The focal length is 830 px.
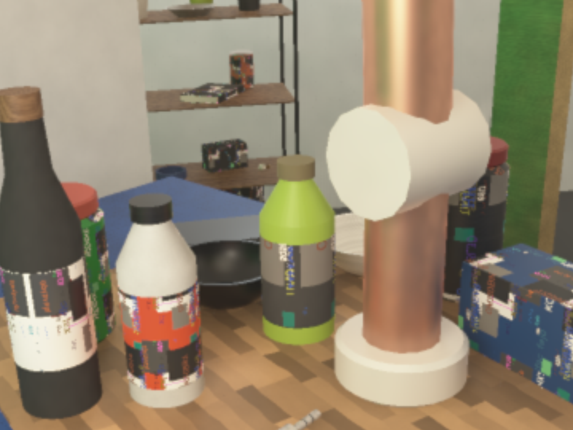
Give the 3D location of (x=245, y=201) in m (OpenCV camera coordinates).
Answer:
(-0.050, -0.017, 1.028)

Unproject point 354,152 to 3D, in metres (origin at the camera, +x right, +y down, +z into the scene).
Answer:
(0.044, -0.041, 0.554)

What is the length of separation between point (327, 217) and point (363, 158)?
4.58 inches

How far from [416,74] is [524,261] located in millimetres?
204

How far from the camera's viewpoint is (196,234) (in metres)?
0.90

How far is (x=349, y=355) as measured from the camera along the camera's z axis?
59.8 centimetres

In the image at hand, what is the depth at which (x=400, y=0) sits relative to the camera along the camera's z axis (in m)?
0.52

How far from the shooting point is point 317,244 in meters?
0.66

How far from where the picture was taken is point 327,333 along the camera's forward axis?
2.261 ft

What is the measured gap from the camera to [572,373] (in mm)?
587

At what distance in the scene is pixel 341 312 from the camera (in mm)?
734

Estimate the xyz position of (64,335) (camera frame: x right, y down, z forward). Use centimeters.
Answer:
(-15.4, 8.3, 56.3)

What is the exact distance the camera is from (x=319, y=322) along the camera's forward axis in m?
0.68

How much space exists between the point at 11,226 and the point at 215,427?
19.6cm

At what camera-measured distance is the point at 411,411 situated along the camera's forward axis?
1.923 feet
